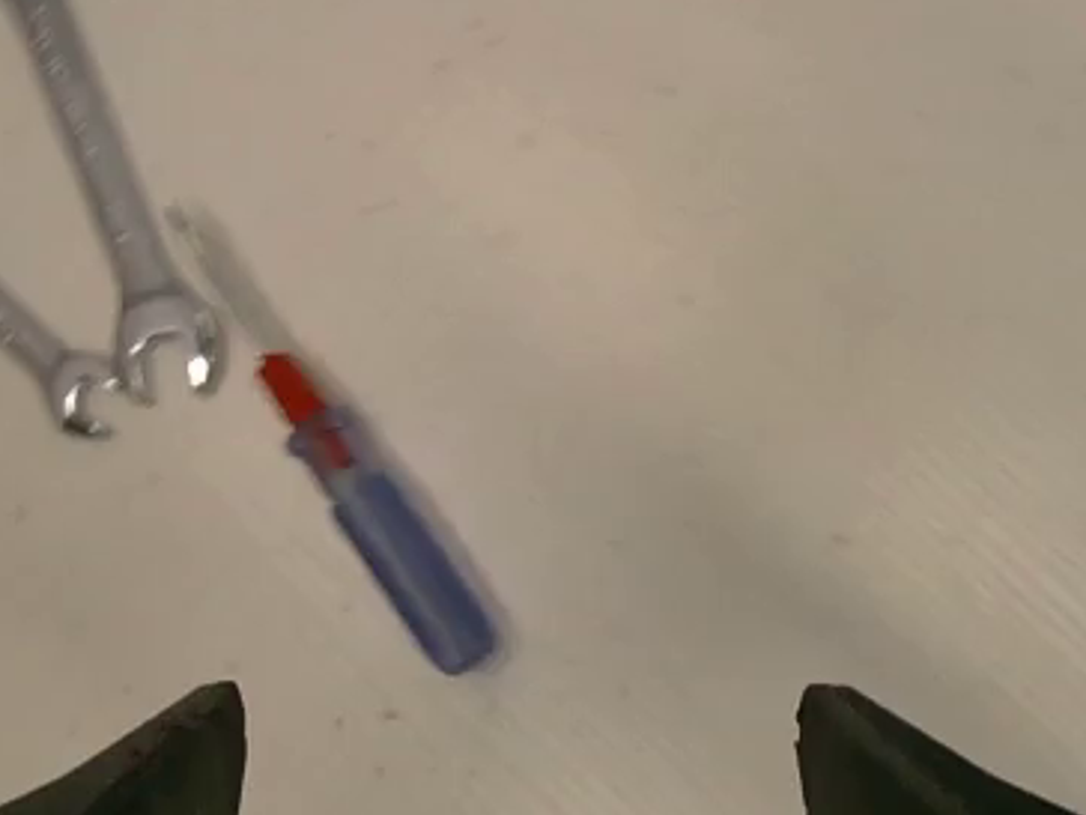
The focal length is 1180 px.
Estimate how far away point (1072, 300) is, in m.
0.293
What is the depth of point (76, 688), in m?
0.354
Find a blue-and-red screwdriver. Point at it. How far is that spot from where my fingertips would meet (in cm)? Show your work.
Where the fingertips would meet: at (515, 709), depth ≈ 14.9 cm
Blue-and-red screwdriver: at (452, 622), depth ≈ 31.7 cm
Ahead = object depth − fingertip depth = 31.7 − 14.9 = 16.8 cm
Right of the fingertips ≈ -1.9 cm
Down from the fingertips ≈ 0.3 cm
Distance = √(ahead² + right² + down²) = √(16.8² + (-1.9)² + 0.3²) = 16.9 cm
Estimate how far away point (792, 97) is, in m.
0.309
